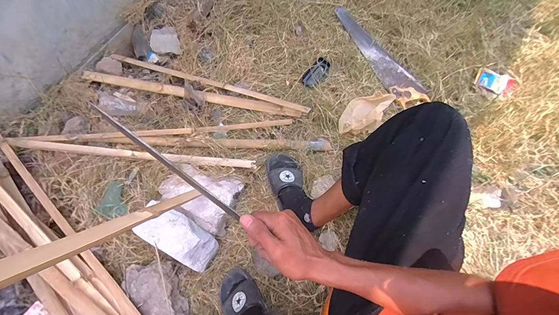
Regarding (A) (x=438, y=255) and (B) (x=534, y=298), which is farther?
(A) (x=438, y=255)

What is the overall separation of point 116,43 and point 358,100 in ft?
2.911

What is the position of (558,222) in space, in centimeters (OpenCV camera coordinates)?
(75.2, 17.6, 69.3)

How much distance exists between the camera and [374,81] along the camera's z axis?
88.1cm

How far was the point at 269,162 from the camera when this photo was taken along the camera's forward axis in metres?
0.790

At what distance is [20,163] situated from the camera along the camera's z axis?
717 mm

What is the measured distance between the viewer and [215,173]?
2.363ft

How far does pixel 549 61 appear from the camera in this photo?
2.784 feet

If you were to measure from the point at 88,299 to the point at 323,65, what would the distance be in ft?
3.078

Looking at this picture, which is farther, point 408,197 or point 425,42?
point 425,42

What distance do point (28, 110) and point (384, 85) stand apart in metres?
1.139

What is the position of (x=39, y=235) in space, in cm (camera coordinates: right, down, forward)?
(-60.0, 19.4, 64.2)

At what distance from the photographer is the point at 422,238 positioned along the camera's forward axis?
411mm

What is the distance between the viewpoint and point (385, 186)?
1.564 ft

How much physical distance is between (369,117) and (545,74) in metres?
0.610

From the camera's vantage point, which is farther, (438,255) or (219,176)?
(219,176)

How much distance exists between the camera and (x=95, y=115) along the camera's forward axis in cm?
83.1

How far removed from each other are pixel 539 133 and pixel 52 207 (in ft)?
4.521

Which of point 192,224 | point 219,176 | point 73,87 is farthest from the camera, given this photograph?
point 73,87

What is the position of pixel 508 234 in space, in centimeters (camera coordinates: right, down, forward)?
(63.9, 21.4, 71.8)

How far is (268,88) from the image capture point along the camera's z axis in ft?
2.782

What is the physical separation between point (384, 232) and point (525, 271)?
0.182 metres

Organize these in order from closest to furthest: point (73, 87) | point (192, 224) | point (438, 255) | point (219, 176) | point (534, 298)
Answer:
point (534, 298), point (438, 255), point (192, 224), point (219, 176), point (73, 87)
